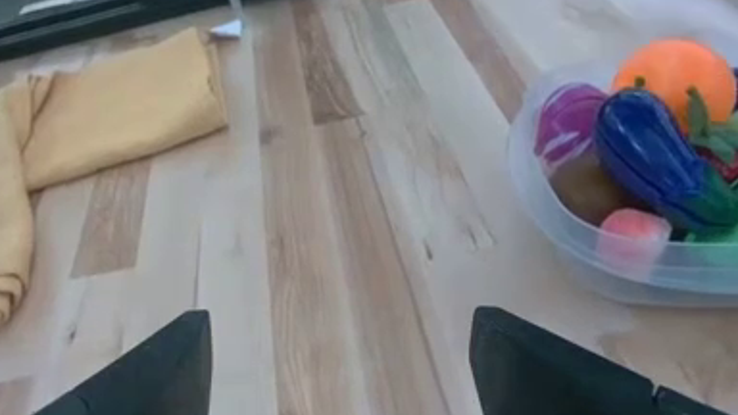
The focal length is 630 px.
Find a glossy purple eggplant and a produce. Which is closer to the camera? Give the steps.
Glossy purple eggplant: at (654, 164), depth ≈ 26.7 cm
Produce: at (675, 68), depth ≈ 29.4 cm
Depths: 26.7 < 29.4
Closer: glossy purple eggplant
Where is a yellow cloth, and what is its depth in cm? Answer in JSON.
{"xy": [64, 123], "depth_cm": 55.4}
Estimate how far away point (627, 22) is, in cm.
49.2
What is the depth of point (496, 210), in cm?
37.1
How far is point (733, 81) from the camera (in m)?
0.30
